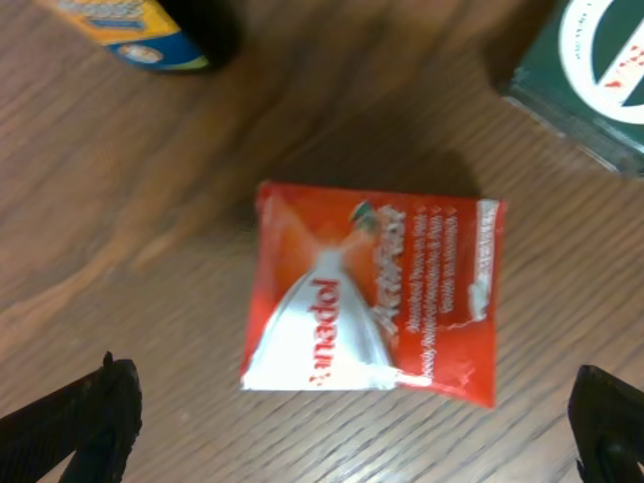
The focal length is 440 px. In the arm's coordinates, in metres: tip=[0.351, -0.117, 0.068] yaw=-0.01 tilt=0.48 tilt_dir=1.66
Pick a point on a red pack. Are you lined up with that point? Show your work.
Red pack: pixel (374, 295)
Going straight down, the gripper lands at: (361, 355)
Error right in the picture ≈ 0.004 m
Error up in the picture ≈ 0.019 m
Picture right, in the arm's axes = (cos(yaw), sin(yaw)) = (cos(-0.01), sin(-0.01)) = (1.000, -0.010)
Picture up, in the arm's axes = (-sin(yaw), cos(yaw)) = (0.010, 1.000)
Move = error right × picture right + error up × picture up = 0.004 × (1.000, -0.010) + 0.019 × (0.010, 1.000) = (0.004, 0.019) m
Target = tip + move = (0.351, -0.117) + (0.004, 0.019) = (0.355, -0.098) m
Length of the move = √(0.004² + 0.019²) = 0.019 m
Lined up (within 0.02 m)? 0.019 < 0.02, so yes
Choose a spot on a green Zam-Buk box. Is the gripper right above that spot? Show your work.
Green Zam-Buk box: pixel (631, 62)
Going straight down, the gripper lands at: (361, 355)
Error right in the picture ≈ 0.089 m
Error up in the picture ≈ 0.097 m
Picture right, in the arm's axes = (cos(yaw), sin(yaw)) = (cos(-0.01), sin(-0.01)) = (1.000, -0.010)
Picture up, in the arm's axes = (-sin(yaw), cos(yaw)) = (0.010, 1.000)
Move = error right × picture right + error up × picture up = 0.089 × (1.000, -0.010) + 0.097 × (0.010, 1.000) = (0.090, 0.096) m
Target = tip + move = (0.351, -0.117) + (0.090, 0.096) = (0.441, -0.021) m
Length of the move = √(0.090² + 0.096²) = 0.132 m
Lined up (within 0.02 m)? 0.132 ≥ 0.02, so no
